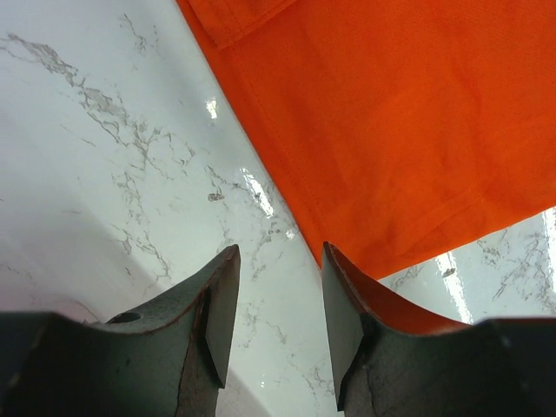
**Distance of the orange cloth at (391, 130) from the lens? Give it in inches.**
8.3 inches.

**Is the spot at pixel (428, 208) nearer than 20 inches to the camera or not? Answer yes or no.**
Yes.

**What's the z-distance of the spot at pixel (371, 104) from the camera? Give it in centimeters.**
20.2 centimeters.

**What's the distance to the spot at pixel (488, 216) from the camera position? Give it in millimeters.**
239 millimeters.

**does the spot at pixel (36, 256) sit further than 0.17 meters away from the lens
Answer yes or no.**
Yes.

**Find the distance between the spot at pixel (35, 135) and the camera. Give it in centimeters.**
19.8 centimeters.

